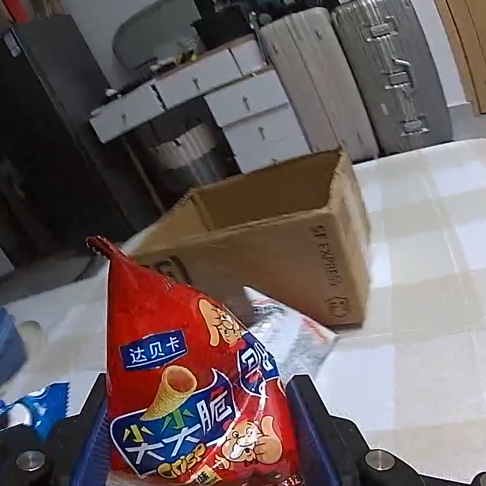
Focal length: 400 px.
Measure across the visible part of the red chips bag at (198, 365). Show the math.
Actual size ≈ 4.8 cm
Edges: (107, 374), (273, 359)
Apparent size = sqrt((273 - 107)^2 + (374 - 359)^2) = 167 px
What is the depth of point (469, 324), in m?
0.256
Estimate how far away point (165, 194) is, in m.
2.260
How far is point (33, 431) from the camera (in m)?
0.170
